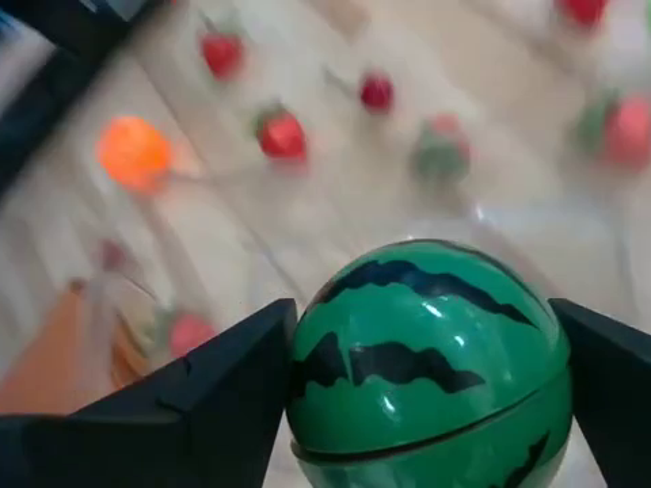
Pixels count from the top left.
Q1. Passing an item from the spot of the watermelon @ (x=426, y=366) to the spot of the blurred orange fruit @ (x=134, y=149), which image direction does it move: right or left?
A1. Left

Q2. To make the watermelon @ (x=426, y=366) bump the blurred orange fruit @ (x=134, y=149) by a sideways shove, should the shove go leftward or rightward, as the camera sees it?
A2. Leftward

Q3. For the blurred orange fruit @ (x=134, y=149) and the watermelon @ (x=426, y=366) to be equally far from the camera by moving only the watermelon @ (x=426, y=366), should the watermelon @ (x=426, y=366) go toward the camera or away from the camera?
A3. Away from the camera

